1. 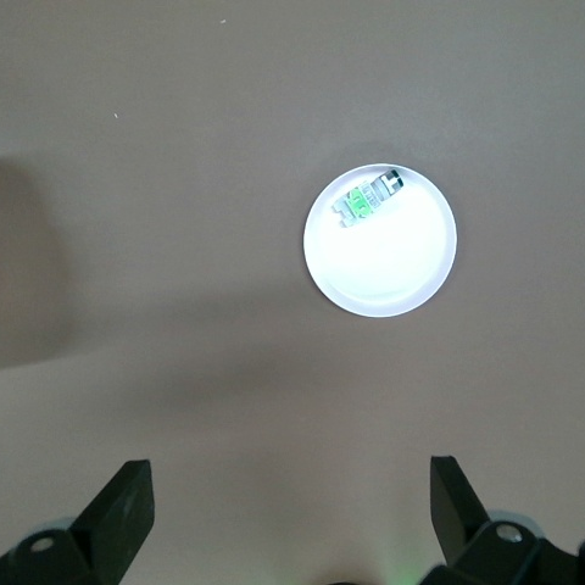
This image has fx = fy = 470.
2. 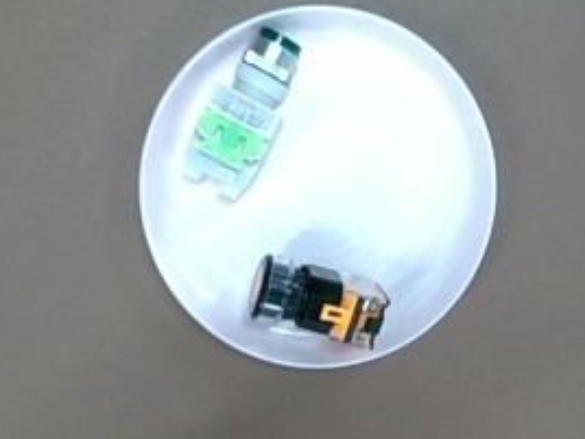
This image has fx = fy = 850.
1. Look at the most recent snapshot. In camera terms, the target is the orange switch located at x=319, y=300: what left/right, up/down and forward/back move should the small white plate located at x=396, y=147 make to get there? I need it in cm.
left: 4.0, down: 8.1 and back: 1.4
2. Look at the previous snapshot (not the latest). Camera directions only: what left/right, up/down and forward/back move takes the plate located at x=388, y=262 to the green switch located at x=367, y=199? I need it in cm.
left: 2.9, up: 7.3 and back: 3.4
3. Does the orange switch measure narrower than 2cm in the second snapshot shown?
no
